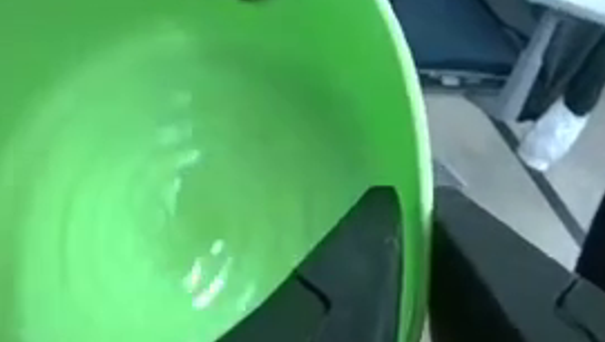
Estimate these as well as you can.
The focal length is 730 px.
Input: If I drew a straight line from the spot at 445,137 to the spot at 168,323, how long would it be?
(A) 86.0 inches (B) 26.4 inches (C) 47.6 inches (D) 14.6 inches
Output: (A)
Input: What is the Euclidean distance between the spot at 251,213 and the spot at 572,171?
(A) 98.3 inches (B) 13.2 inches (C) 25.8 inches (D) 50.4 inches
Output: (A)
Input: How far is the spot at 150,215 from where the picture was taken?
(A) 6.3 inches (B) 3.1 inches
Output: (A)
Input: Give the 3D distance separating the spot at 293,285 and the spot at 150,215.
(A) 6.1 inches (B) 3.6 inches
Output: (B)
Input: Can you tell how far the spot at 458,41 is from the camera?
(A) 62.4 inches (B) 111.4 inches (C) 198.8 inches
Output: (A)
Input: Please compare the spot at 445,137 and the spot at 251,213 and say which is nearer to the camera.
(A) the spot at 445,137 (B) the spot at 251,213
Output: (B)
